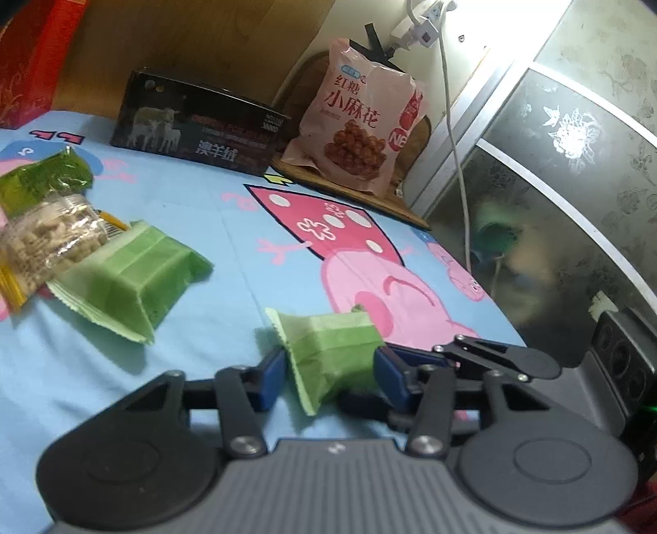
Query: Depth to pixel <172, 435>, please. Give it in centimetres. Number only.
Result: 5.8
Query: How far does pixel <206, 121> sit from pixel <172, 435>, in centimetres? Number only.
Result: 33.4
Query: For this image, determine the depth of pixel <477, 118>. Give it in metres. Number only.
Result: 0.639
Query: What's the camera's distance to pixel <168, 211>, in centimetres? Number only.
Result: 21.2
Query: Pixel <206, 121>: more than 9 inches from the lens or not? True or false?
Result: true
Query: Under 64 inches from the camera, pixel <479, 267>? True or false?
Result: true
